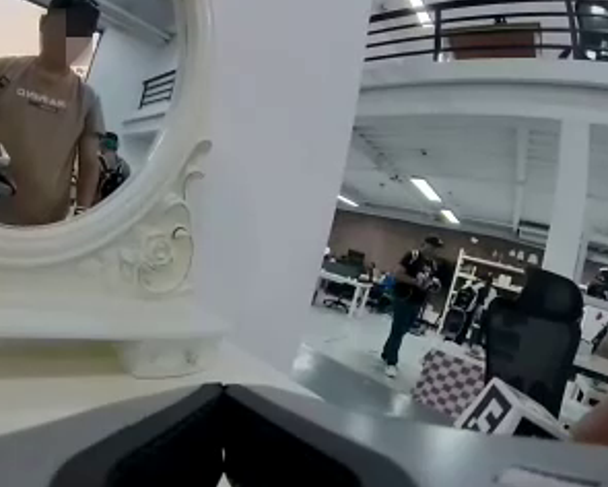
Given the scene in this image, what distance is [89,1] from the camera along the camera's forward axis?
1.136 ft

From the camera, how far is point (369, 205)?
5.89 metres

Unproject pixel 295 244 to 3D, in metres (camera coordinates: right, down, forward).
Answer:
(-0.024, 0.003, 0.938)

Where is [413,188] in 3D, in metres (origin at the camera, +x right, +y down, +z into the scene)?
(1.834, -0.890, 5.217)

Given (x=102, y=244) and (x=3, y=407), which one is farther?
(x=102, y=244)

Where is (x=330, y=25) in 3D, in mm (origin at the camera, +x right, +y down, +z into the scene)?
(115, -683, 881)

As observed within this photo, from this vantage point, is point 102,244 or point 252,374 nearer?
point 102,244

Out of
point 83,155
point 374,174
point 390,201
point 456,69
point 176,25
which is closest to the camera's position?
point 83,155

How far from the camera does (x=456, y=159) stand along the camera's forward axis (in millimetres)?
4245

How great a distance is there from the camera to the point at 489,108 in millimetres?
2580

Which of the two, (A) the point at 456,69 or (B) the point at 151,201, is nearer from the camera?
(B) the point at 151,201

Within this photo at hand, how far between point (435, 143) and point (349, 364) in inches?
112.39

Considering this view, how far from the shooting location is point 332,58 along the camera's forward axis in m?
0.92

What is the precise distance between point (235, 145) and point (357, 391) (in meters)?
2.71

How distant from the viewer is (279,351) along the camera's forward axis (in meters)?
1.00

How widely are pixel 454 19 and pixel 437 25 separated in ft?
0.73

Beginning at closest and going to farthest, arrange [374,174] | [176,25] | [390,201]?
[176,25], [374,174], [390,201]

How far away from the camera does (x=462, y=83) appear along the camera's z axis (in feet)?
8.85

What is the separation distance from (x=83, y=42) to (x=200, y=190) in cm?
34.8

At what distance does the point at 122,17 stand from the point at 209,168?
0.33 m

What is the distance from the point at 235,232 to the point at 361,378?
9.341ft

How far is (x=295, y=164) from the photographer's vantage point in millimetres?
853

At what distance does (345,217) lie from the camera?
19.566 ft
